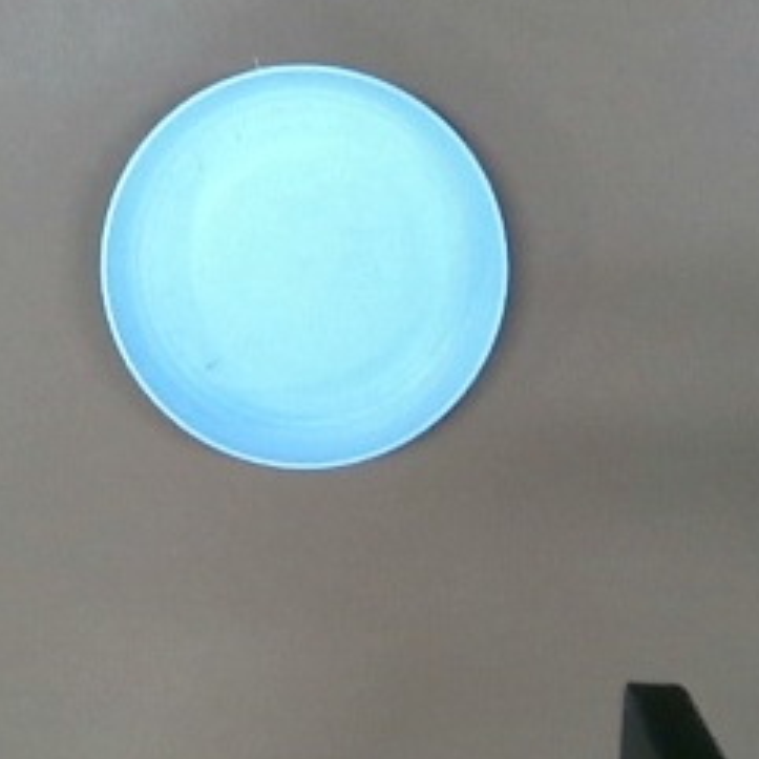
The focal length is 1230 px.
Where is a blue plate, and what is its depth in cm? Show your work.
Pixel: (303, 231)
Endpoints: (102, 267), (505, 267)
Size in the image = 505 − 102 = 403 px
Actual size ≈ 19.8 cm
Depth = focal length × actual size / size in the image = 1230 × 19.8 / 403 = 60.4 cm
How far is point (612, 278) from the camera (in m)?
0.62
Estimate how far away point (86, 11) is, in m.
0.60
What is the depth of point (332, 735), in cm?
66.1
